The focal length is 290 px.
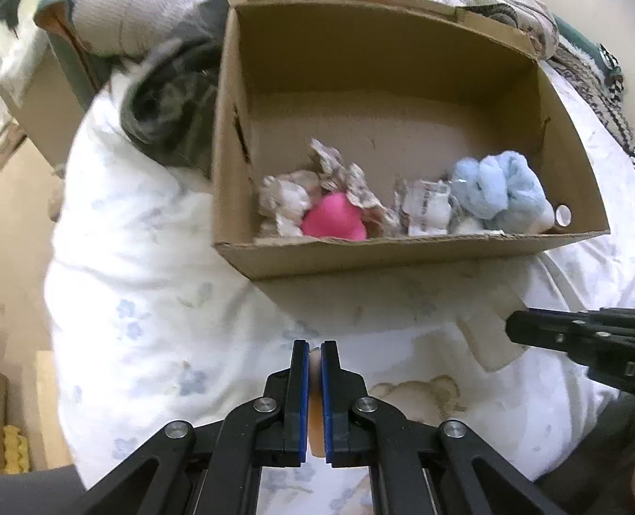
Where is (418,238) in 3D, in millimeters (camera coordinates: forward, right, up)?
(115, 43, 8)

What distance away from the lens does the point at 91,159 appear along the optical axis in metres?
0.236

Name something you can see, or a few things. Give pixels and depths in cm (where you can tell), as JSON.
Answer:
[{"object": "cardboard box", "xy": [410, 254]}, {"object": "bed", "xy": [140, 292], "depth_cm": 18.0}]

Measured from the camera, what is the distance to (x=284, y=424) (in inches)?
2.76

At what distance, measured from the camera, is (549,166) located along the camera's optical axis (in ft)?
0.649

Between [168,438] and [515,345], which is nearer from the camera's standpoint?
[168,438]

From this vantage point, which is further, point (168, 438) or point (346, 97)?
point (346, 97)

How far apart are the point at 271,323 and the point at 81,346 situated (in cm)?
15.4

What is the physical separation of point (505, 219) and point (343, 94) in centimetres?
18.6

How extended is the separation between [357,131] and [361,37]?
0.087 metres

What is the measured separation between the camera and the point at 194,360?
0.165 m

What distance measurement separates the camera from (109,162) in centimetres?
23.2

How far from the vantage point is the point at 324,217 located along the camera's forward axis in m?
0.181

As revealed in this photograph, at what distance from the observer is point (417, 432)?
6.6 centimetres

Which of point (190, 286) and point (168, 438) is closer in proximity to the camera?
point (168, 438)

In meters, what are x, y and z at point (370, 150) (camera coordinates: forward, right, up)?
(0.235, 0.046, 0.094)

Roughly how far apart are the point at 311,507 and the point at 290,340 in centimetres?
11.5

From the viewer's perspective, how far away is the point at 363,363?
17.6 centimetres
